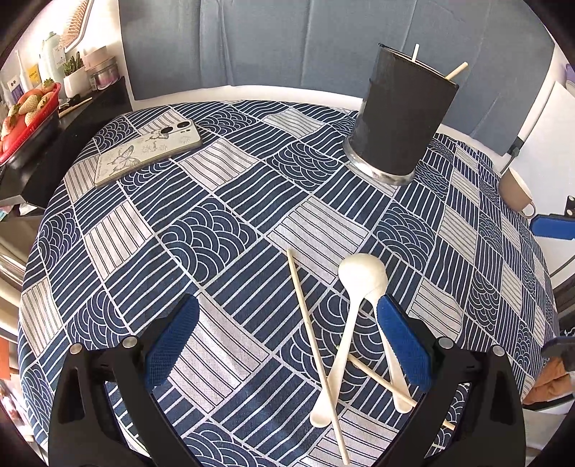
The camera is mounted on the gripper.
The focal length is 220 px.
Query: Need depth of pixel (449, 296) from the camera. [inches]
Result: 7.2 in
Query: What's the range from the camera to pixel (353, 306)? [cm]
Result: 16.3 cm
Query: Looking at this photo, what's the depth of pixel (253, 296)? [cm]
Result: 16.9 cm
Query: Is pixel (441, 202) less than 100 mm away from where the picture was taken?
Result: no
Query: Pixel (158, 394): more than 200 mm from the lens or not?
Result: no
